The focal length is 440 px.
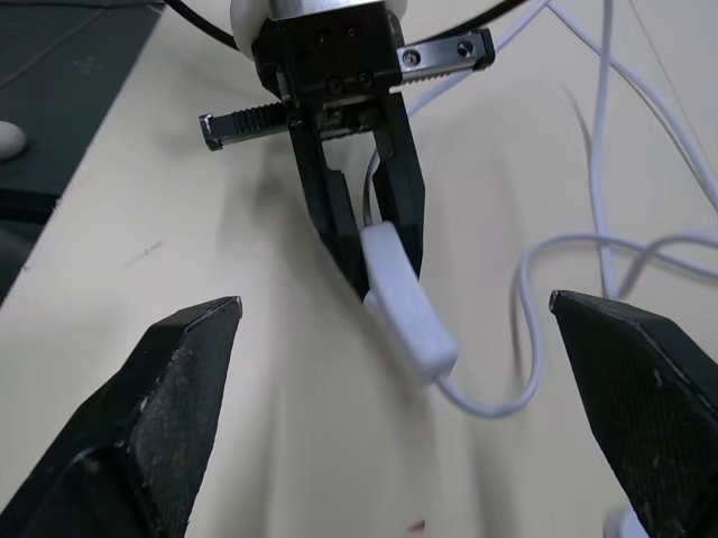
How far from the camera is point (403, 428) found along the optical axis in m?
0.18

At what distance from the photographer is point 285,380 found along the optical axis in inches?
7.08

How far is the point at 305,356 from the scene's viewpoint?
0.19 m

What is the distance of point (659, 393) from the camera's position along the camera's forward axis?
2.63 inches

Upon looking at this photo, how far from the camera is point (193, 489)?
0.07 meters

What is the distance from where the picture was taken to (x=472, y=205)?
0.783 feet

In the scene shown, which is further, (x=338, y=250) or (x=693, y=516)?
(x=338, y=250)

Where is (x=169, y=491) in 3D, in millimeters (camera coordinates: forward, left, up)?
(65, 27, -33)

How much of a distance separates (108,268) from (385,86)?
14.0cm

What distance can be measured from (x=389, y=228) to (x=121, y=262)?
122 mm

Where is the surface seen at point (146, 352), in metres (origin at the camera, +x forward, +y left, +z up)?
(0.070, 0.033, -0.013)

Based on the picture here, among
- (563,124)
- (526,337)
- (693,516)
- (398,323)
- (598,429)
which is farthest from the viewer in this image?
(563,124)

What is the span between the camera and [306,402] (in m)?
0.18

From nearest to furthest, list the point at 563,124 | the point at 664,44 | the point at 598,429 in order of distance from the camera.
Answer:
the point at 598,429 → the point at 563,124 → the point at 664,44

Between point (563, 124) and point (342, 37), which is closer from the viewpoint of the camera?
point (342, 37)

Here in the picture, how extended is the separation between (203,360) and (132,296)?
0.13m

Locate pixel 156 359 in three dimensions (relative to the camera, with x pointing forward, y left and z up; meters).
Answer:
(0.068, 0.030, -0.014)

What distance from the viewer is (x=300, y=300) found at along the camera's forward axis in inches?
7.81

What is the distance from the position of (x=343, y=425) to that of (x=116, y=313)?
105 mm

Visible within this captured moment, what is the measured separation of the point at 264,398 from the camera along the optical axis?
176 mm

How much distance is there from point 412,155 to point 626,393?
0.11 m

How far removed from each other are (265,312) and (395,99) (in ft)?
0.34

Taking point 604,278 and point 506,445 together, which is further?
point 604,278
